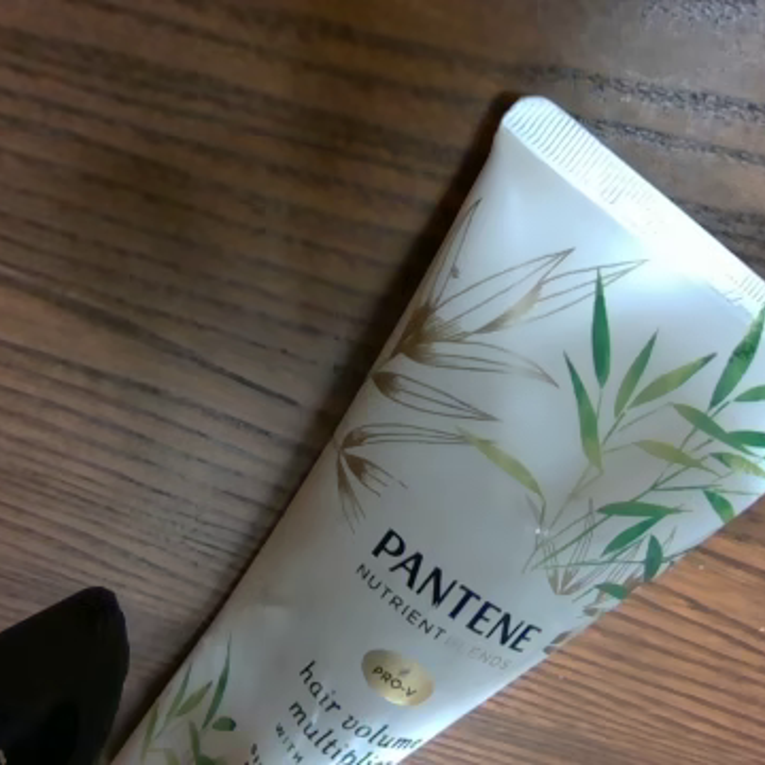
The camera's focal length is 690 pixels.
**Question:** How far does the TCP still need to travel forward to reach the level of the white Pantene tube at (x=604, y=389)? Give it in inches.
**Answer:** 1.0 inches

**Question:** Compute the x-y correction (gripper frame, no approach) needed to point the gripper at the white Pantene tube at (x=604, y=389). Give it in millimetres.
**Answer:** right: 22 millimetres; up: 24 millimetres

